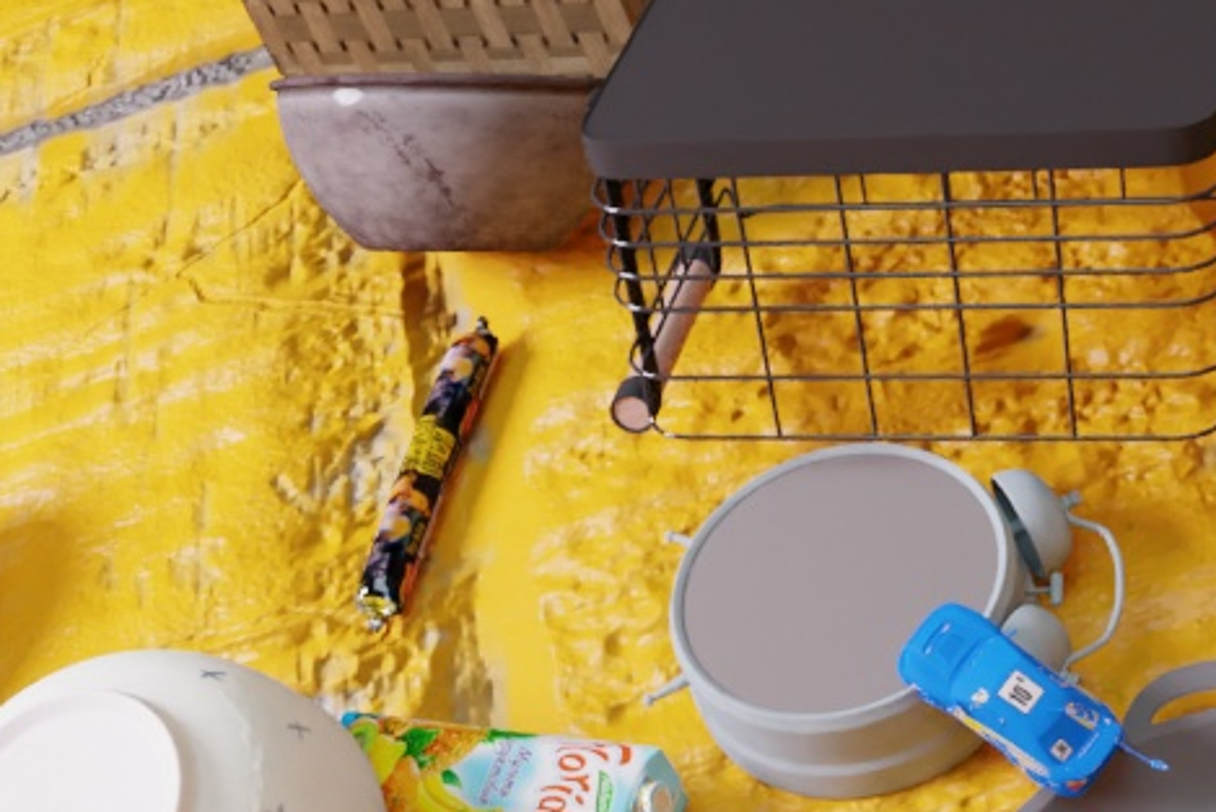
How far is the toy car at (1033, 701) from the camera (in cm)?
71.6
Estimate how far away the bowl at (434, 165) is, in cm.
96.0
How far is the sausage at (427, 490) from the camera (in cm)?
91.5
